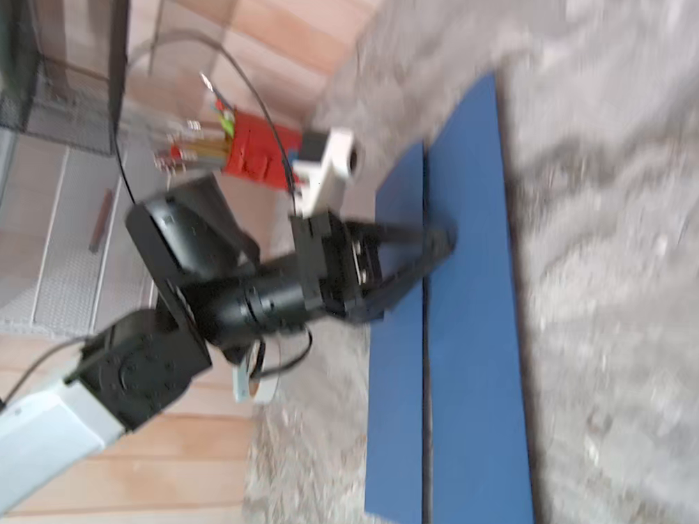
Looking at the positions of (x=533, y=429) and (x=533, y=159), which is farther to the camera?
(x=533, y=159)

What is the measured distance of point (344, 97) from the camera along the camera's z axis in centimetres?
68.1

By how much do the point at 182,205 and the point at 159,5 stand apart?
45.2 cm

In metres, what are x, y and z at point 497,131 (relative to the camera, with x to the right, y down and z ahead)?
(0.109, -0.088, 0.338)

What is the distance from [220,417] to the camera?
0.841m

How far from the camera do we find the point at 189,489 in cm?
79.6

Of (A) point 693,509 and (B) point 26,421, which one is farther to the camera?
(B) point 26,421

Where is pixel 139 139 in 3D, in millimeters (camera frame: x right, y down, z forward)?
(-329, -177, 837)

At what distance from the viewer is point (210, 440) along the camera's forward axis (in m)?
0.826

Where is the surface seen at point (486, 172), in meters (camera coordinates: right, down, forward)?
(0.102, -0.061, 0.343)

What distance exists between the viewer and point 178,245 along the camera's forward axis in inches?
14.17

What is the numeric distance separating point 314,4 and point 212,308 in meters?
0.428

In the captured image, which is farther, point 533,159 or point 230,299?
point 230,299

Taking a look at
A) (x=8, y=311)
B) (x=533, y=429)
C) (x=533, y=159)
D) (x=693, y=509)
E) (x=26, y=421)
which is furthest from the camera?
(x=8, y=311)

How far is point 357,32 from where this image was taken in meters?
0.664

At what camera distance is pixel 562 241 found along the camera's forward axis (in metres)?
0.264

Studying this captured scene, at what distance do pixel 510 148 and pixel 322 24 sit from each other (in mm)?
424

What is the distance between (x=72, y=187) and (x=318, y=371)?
46.9cm

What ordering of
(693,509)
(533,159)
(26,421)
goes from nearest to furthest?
1. (693,509)
2. (533,159)
3. (26,421)

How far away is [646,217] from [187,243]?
29.8 centimetres

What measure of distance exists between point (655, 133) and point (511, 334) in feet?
0.432

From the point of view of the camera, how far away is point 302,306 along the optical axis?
36.1cm

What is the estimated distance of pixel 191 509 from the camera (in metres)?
0.790
